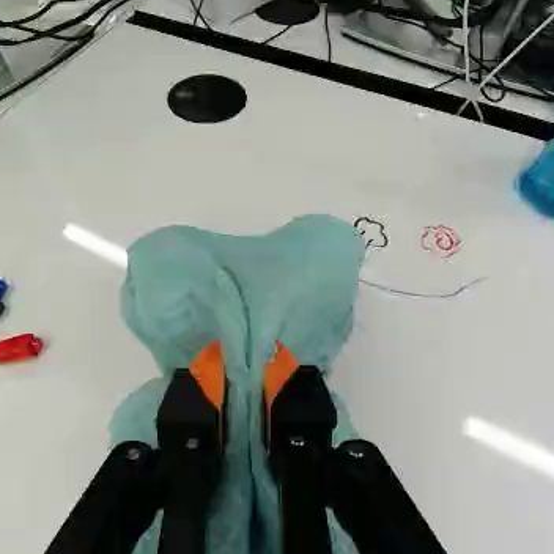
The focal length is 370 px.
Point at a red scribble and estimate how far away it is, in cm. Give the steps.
Position in the image: (438, 238)
Edges: (422, 232), (459, 248)
Size in pixels = sqrt((459 - 422)^2 + (248 - 232)^2) = 40 px
Actual size: about 3.4 cm
Depth = focal length * actual size / size in pixels = 370 * 3.4 / 40 = 31.4 cm
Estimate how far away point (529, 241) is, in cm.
32.9
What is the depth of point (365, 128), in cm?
40.2
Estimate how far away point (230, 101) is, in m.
0.423
